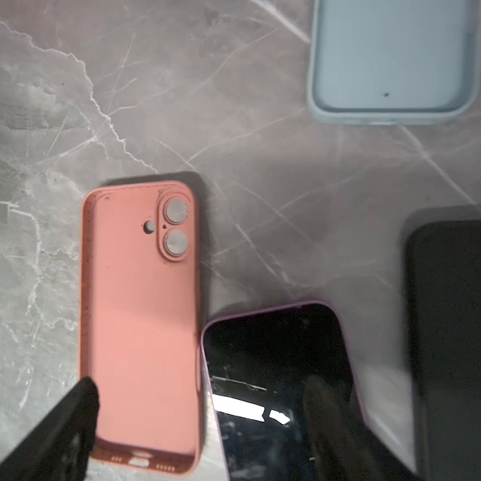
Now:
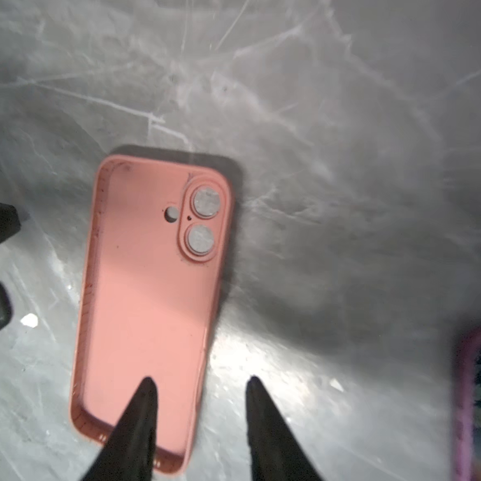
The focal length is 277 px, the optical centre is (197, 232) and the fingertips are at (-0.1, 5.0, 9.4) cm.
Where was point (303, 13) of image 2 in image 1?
[97, 127]
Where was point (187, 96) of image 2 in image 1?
[32, 187]
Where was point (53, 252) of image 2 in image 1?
out of view
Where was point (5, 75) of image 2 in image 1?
out of view
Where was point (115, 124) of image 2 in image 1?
out of view
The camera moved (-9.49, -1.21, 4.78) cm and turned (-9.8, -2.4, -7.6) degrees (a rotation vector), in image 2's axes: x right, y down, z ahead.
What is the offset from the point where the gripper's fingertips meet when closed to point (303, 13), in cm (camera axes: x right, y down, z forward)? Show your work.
Match in image 1: (97, 127)
Lens distortion: small
With the camera's turn undone = (97, 127) rotated by (9.8, 2.4, 7.6) degrees = (121, 58)
Disparity in x = 121 - 303 = -182 px
Pixels from centre = 121 - 197 = -76 px
Depth = (focal length * move right - pixels from centre * move ahead) / disparity = (277 * (-9.49) - (-76) * 4.78) / (-182) = (-2628.73 - (-363.28)) / (-182) = -2265.45 / (-182) = 12.4 cm
Right of the camera: about 4.8 cm
Down from the camera: about -9.2 cm
From the fingertips = (right, down, depth) - fingertips = (4.8, -9.2, 12.4) - (-0.1, 5.0, 9.4) = (4.9, -14.2, 3.0) cm
Between the fingers? no
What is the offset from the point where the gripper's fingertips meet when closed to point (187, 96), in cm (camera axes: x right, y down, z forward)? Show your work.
Match in image 1: (32, 187)
Lens distortion: small
With the camera's turn undone = (32, 187) rotated by (9.8, 2.4, 7.6) degrees = (50, 117)
Disparity in x = 50 - 187 = -137 px
Pixels from centre = 50 - 197 = -147 px
Depth = (focal length * move right - pixels from centre * move ahead) / disparity = (277 * (-9.49) - (-147) * 4.78) / (-137) = (-2628.73 - (-702.66)) / (-137) = -1926.07 / (-137) = 14.1 cm
Right of the camera: about -0.5 cm
Down from the camera: about -6.5 cm
From the fingertips = (right, down, depth) - fingertips = (-0.5, -6.5, 14.1) - (-0.1, 5.0, 9.4) = (-0.4, -11.5, 4.7) cm
Between the fingers? no
